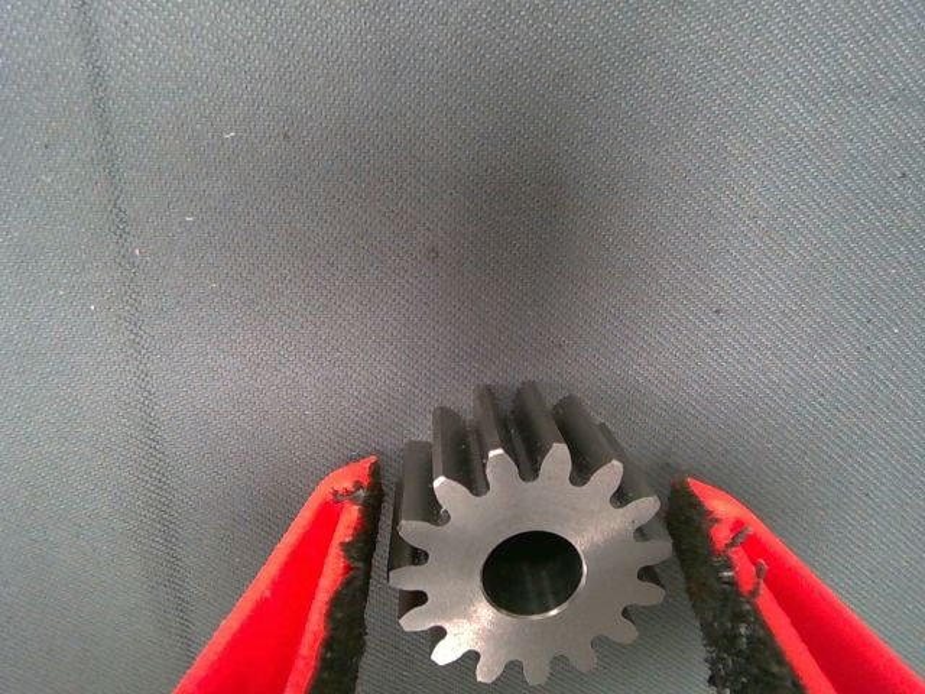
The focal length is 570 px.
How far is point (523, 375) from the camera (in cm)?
10.1
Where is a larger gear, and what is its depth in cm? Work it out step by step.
Position in the image: (522, 498)
Endpoints: (393, 529), (666, 537)
Apparent size = sqrt((666 - 393)^2 + (537 - 529)^2) = 273 px
Actual size ≈ 4.0 cm
Depth = focal length * actual size / apparent size = 570 * 4.0 / 273 = 8.4 cm
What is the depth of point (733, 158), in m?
0.10
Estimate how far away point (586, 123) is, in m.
0.09
